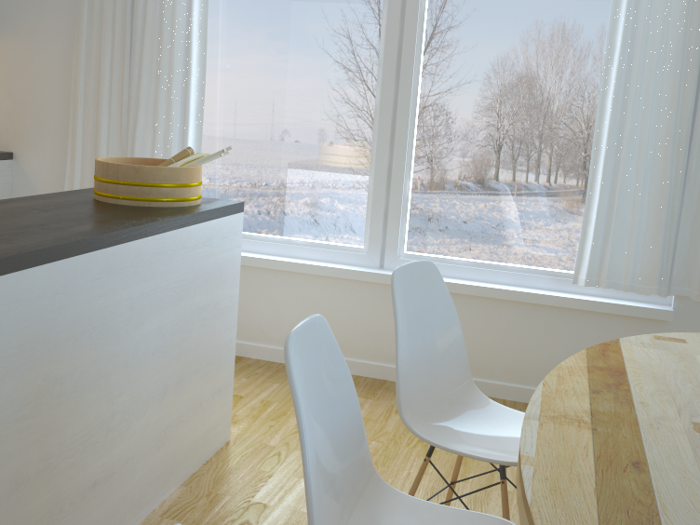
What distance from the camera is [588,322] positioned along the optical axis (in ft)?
12.7

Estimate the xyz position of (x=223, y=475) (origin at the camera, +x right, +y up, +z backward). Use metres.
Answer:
(-0.45, -0.76, -2.97)

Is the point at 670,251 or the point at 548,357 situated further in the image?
the point at 548,357

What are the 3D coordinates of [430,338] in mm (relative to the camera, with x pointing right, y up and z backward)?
(238, -224, -2462)

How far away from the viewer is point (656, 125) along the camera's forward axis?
3.57 metres

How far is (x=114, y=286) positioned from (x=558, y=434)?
125 centimetres

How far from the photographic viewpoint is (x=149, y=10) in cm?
408

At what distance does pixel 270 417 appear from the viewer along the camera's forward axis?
11.6 feet

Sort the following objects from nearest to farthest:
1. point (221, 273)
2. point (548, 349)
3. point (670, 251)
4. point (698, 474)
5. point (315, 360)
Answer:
point (698, 474)
point (315, 360)
point (221, 273)
point (670, 251)
point (548, 349)

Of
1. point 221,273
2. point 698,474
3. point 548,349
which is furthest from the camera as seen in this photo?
point 548,349

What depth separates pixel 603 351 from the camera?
227 centimetres

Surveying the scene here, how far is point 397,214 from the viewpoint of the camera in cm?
408

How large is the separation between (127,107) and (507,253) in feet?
6.78

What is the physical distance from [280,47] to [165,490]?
7.59 feet

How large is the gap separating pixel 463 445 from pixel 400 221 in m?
1.97

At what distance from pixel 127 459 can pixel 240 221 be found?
1004mm

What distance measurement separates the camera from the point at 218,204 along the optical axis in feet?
9.73

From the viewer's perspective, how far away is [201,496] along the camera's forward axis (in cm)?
280

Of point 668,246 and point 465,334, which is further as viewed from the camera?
point 465,334

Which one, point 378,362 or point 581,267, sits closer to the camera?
point 581,267

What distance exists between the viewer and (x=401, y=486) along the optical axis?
3006mm

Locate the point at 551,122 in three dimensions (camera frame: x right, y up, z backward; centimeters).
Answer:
(94, 66, -385)

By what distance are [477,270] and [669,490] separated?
2612 millimetres
